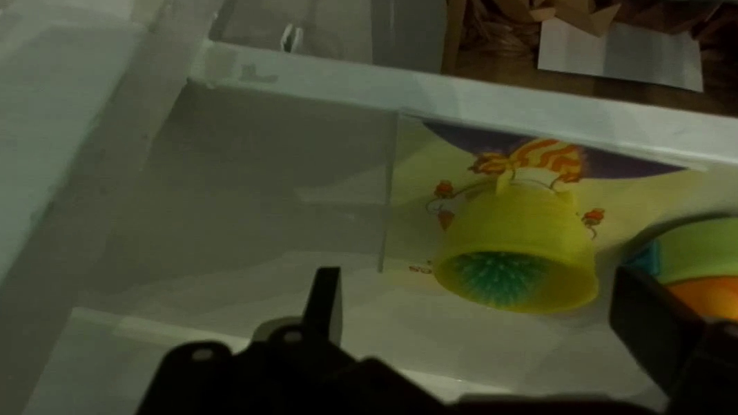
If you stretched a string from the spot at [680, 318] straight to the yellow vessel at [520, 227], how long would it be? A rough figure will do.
6 centimetres
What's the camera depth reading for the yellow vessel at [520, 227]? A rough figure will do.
17 centimetres
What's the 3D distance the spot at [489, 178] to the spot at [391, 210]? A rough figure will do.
5 centimetres
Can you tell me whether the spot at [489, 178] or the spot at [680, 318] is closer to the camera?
the spot at [680, 318]
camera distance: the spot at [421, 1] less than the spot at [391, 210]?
no
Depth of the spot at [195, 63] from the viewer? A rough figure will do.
18 centimetres
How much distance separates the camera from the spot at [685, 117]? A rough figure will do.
17 centimetres
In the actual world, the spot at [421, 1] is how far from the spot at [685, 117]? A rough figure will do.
34 centimetres
